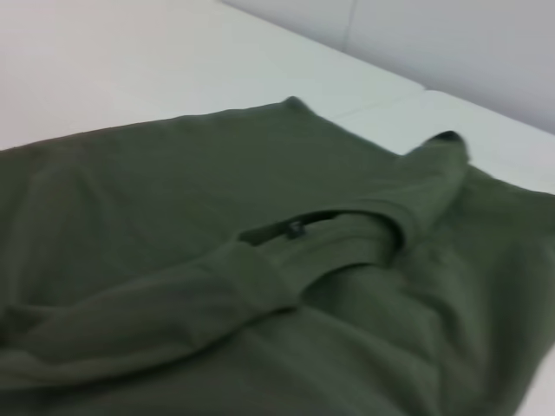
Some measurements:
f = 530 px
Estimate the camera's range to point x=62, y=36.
~698mm
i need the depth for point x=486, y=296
~378mm
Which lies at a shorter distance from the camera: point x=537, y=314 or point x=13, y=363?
point x=13, y=363
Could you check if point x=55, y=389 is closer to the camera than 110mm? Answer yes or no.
no
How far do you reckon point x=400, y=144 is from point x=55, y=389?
~470mm
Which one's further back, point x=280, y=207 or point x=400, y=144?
point x=400, y=144
